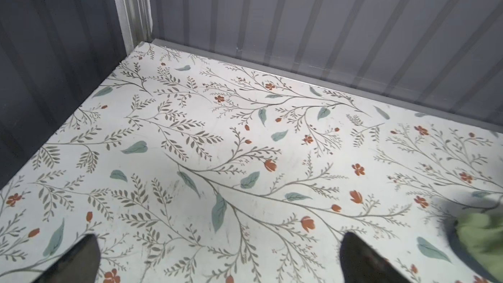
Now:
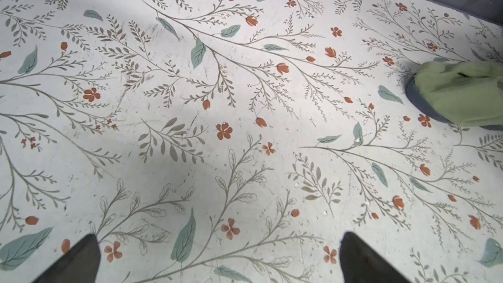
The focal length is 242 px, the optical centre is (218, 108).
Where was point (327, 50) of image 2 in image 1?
[353, 194]
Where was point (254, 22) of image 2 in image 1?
[273, 166]
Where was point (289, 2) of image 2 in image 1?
[305, 139]
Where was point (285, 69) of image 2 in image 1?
[311, 224]
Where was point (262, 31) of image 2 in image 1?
[282, 177]
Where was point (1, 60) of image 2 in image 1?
[30, 240]
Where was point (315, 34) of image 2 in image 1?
[337, 175]
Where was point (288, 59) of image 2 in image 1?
[312, 210]
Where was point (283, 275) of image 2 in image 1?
out of view
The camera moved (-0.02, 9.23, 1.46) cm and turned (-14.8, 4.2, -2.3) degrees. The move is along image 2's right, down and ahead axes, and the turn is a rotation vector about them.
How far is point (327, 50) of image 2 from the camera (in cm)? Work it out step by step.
In image 1: (353, 194)
Lens distortion: small, but non-square pixels can throw off triangulation
Depth: about 30.6 cm
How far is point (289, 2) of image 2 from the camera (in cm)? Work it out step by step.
In image 1: (305, 139)
Lens distortion: small, but non-square pixels can throw off triangulation
Depth: about 33.6 cm
